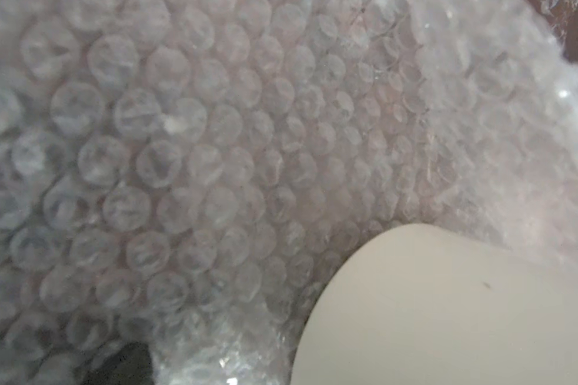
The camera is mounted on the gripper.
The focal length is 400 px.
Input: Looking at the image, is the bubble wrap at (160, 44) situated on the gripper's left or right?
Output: left
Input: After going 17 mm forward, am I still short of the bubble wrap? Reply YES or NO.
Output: YES
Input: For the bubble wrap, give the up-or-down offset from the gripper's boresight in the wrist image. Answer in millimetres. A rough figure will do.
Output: 65 mm up
